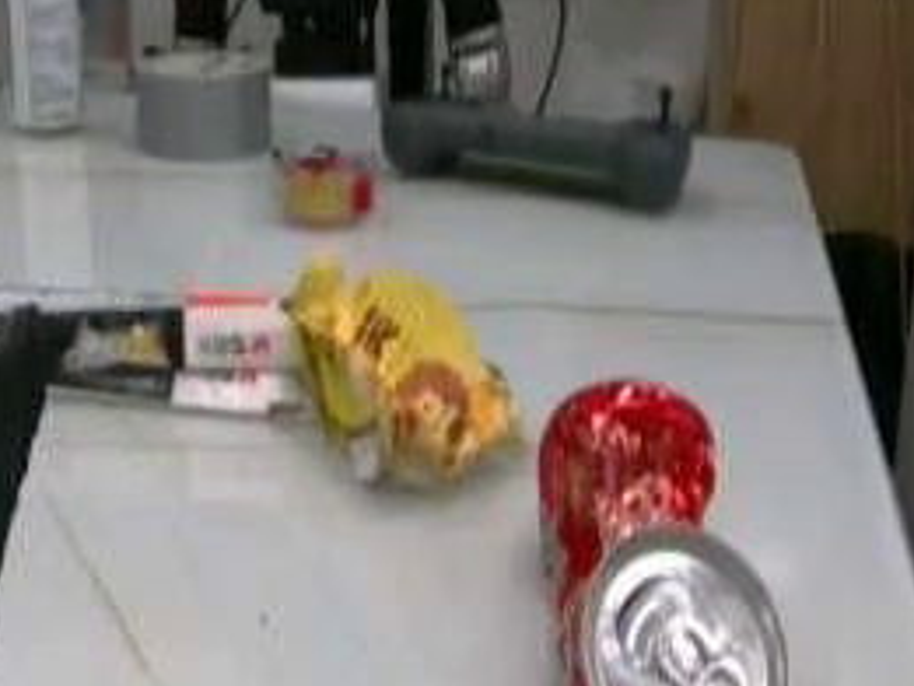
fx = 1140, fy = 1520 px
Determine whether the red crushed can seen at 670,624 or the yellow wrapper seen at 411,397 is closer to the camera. The red crushed can
